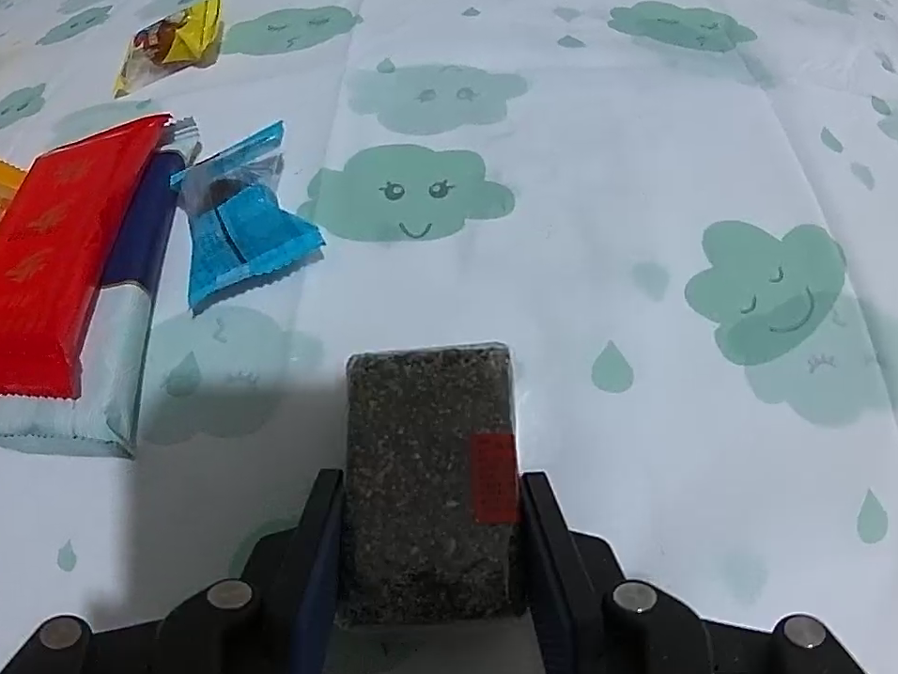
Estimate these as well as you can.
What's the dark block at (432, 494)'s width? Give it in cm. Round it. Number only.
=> 3
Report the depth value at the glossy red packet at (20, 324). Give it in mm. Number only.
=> 133
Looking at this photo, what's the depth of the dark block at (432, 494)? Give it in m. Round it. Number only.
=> 0.11
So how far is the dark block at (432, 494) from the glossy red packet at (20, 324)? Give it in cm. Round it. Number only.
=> 12
